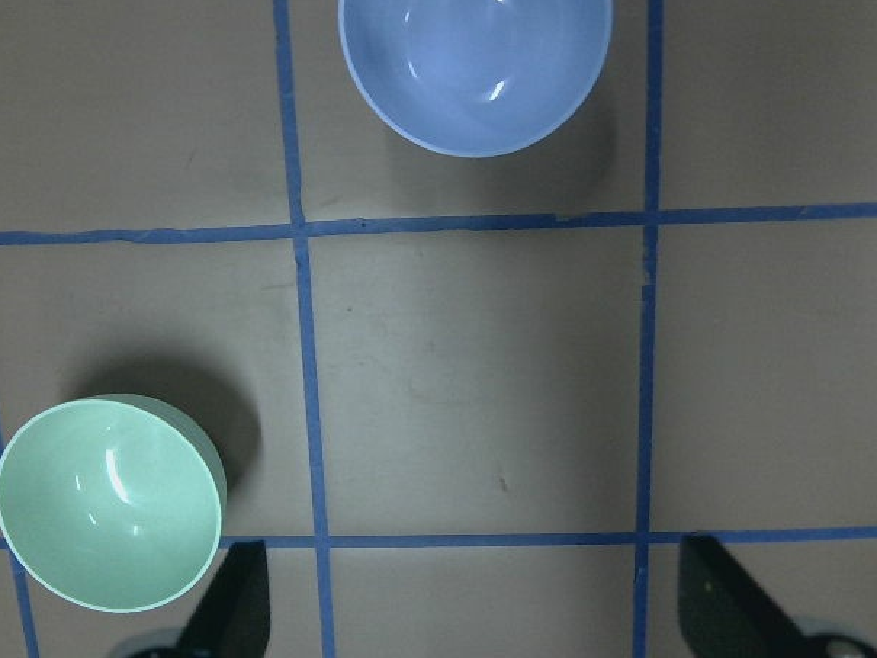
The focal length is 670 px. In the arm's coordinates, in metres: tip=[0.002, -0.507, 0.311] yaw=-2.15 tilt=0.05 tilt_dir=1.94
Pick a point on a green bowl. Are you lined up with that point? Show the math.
Green bowl: pixel (111, 482)
Where the gripper would land: (450, 323)
Offset right in the image ≈ -0.254 m
Offset up in the image ≈ -0.115 m
Image right, in the arm's axes = (cos(yaw), sin(yaw)) = (cos(-2.15), sin(-2.15)) = (-0.547, -0.837)
Image up, in the arm's axes = (-sin(yaw), cos(yaw)) = (0.837, -0.547)
Move = offset right · image right + offset up · image up = -0.254 · (-0.547, -0.837) + (-0.115) · (0.837, -0.547) = (0.043, 0.276) m
New position = tip + move = (0.002, -0.507) + (0.043, 0.276) = (0.045, -0.231) m
Distance to move = √(0.043² + 0.276²) = 0.279 m
Lined up (within 0.02 m)? 0.279 ≥ 0.02, so no
